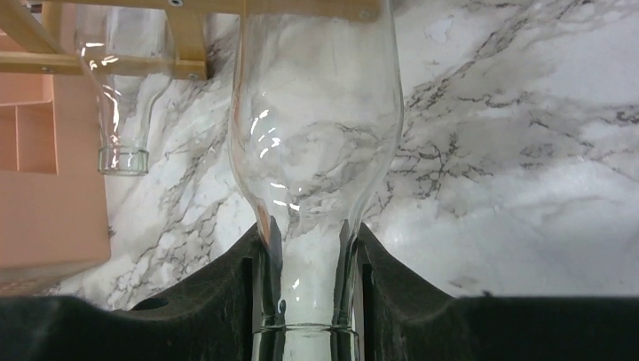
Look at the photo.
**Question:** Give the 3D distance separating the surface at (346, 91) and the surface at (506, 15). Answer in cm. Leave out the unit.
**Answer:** 11.7

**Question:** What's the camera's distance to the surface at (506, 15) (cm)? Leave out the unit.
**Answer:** 18.9

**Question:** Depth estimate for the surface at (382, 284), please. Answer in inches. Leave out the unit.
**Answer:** 3.3

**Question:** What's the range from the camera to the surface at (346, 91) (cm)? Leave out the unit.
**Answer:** 12.7

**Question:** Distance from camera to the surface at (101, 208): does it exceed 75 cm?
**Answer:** nope

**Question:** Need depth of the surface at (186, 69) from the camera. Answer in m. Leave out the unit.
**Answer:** 0.298

